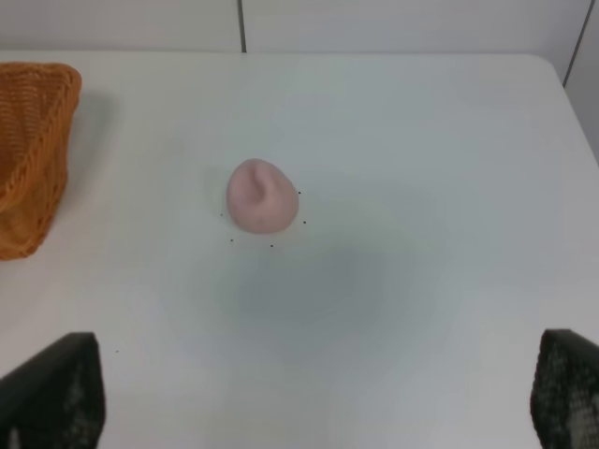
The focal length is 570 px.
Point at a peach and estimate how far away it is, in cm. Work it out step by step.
Position in the image: (263, 195)
Endpoints: (262, 160), (262, 233)
Size in the image = 233 - 160 = 73 px
True size ~ 6.7 cm
Distance from the camera = focal length * true size / size in the image = 570 * 6.7 / 73 = 52.3 cm
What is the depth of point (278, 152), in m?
0.57
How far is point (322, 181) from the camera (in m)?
0.54
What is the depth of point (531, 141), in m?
0.58
